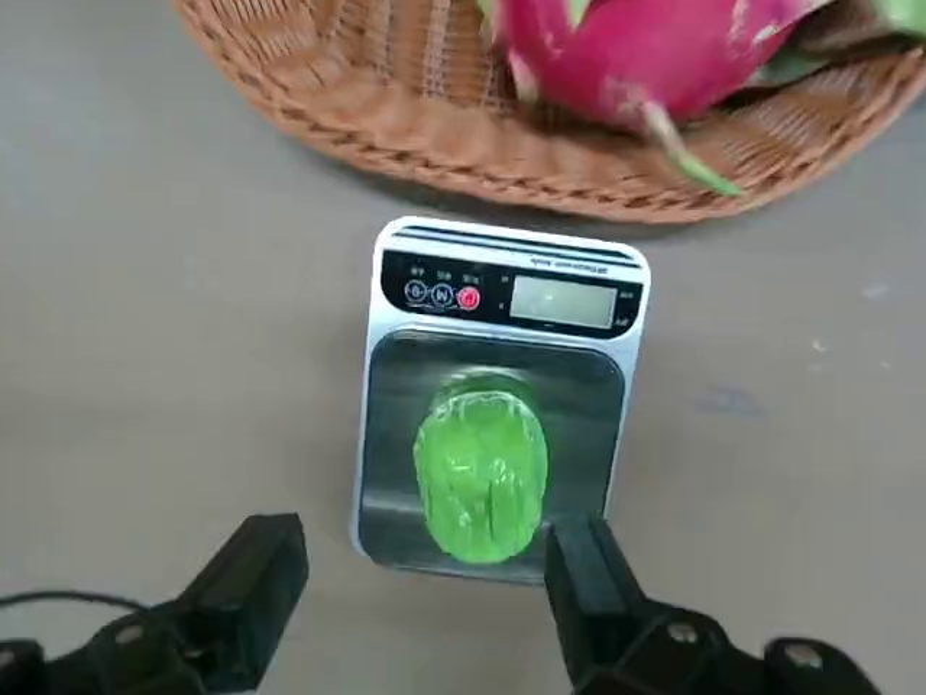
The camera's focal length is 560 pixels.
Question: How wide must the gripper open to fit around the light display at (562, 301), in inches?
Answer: 0.9 in

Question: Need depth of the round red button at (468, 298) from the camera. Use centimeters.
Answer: 30.1 cm

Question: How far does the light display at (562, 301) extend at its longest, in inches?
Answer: 2.1 in

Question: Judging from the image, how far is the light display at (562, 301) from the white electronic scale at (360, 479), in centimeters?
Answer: 15.1 cm

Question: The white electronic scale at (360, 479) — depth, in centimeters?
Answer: 32.1 cm

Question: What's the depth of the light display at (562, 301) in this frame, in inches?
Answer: 11.8 in

